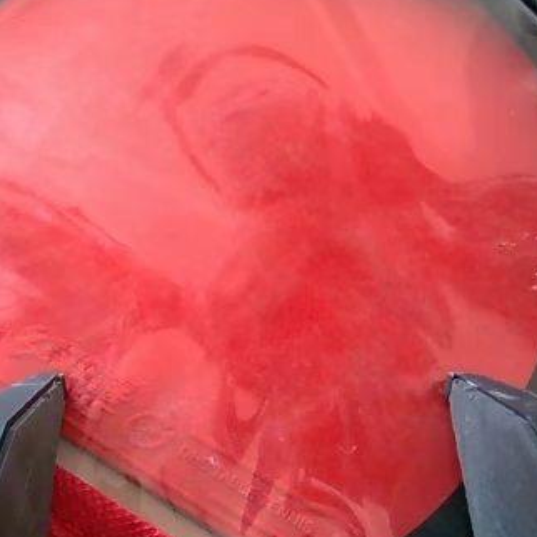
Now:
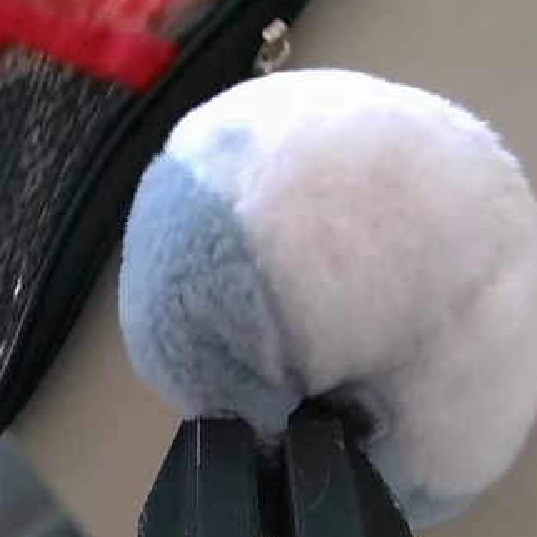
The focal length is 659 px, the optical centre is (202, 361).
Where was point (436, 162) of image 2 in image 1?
out of view
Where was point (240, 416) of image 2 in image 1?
out of view
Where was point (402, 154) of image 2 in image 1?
out of view
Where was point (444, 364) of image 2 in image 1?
out of view
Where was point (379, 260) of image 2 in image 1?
out of view
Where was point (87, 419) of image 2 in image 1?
out of view
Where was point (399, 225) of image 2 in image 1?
out of view
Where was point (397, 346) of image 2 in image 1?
out of view
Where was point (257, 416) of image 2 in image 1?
out of view
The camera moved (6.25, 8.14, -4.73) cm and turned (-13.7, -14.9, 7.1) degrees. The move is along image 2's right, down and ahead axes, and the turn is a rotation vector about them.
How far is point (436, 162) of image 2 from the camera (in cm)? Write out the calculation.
Match in image 1: out of view, so can't triangulate
Estimated depth: about 10.1 cm
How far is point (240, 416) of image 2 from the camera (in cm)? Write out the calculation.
Match in image 1: out of view, so can't triangulate
Estimated depth: about 10.9 cm
